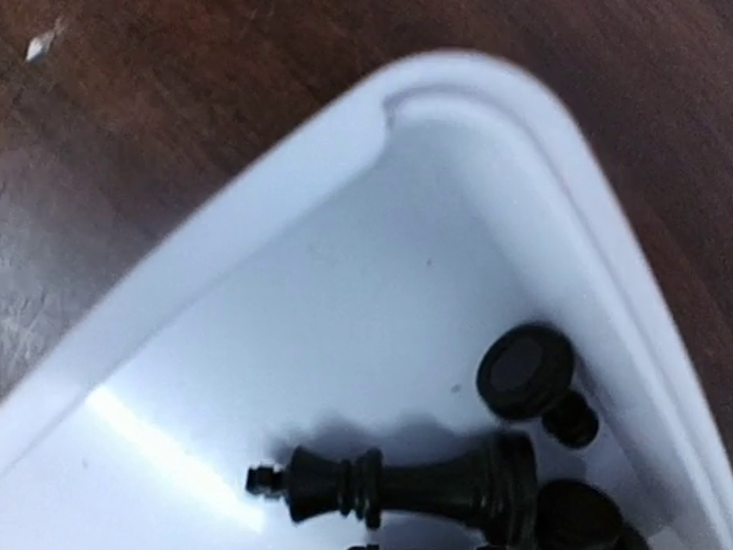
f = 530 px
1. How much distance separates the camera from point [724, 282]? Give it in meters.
0.087 meters or so.
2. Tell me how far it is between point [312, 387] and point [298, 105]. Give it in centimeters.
I'd say 4.4 centimeters.
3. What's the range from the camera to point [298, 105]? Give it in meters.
That's 0.079 meters.
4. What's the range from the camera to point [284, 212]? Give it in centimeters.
I'd estimate 7.9 centimeters.
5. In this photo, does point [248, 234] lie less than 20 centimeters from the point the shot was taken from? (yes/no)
Yes.
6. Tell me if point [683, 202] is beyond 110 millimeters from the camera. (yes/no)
No.
